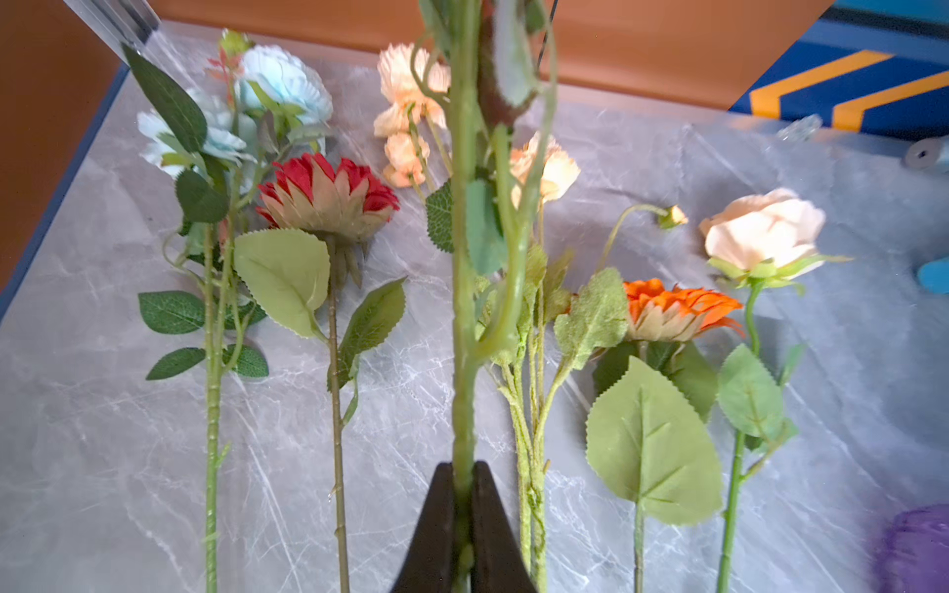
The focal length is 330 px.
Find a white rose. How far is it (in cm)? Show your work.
Location: (766, 227)
Endpoints: (756, 195), (772, 260)
Size in the image = √((772 - 756)² + (260 - 195)²) = 67 px
True size ≈ 4.6 cm
Distance = focal length · true size / size in the image = 330 · 4.6 / 67 = 22.7 cm
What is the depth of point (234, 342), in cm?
24.1
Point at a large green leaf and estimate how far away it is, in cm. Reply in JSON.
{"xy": [650, 449], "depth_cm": 19.5}
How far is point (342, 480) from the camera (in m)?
0.221
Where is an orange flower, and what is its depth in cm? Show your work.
Location: (670, 316)
Endpoints: (629, 310), (737, 310)
Size in the image = 737 - 629 = 108 px
True size ≈ 6.6 cm
Distance = focal length · true size / size in the image = 330 · 6.6 / 108 = 20.2 cm
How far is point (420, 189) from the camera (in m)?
0.277
